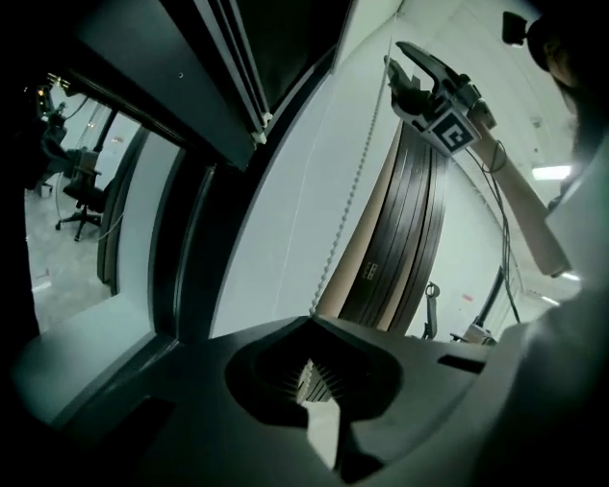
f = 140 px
Of the two, the spot at pixel (334,306) and the spot at pixel (366,123), which one is farther back?
Answer: the spot at pixel (334,306)
At what distance from the camera does the spot at pixel (396,323) appear in mm?
Answer: roughly 601 mm
distance camera the spot at pixel (186,313)
I need it in mm.
Answer: roughly 340 mm
I'd like the distance from the camera to the spot at pixel (300,288). I need it in mm.
Answer: roughly 365 mm
Between the spot at pixel (396,323) and the spot at pixel (186,313), what's the distance in mm?
Answer: roughly 882 mm
